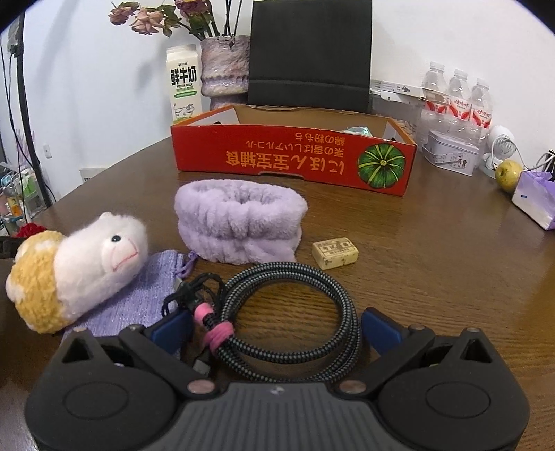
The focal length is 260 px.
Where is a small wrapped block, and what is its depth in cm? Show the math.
Location: (334, 253)
Edge pixels: (313, 257), (357, 249)
Span in the image = √((357 - 313)² + (257 - 249)²) = 45 px
Real span ≈ 3.5 cm
Distance from the camera = focal length × real span / span in the image = 260 × 3.5 / 45 = 20.2 cm
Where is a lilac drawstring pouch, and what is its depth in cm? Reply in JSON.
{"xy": [138, 305], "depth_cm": 15.5}
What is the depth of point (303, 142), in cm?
28.6
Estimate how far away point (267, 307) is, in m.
0.162
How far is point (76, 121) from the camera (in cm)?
77.5
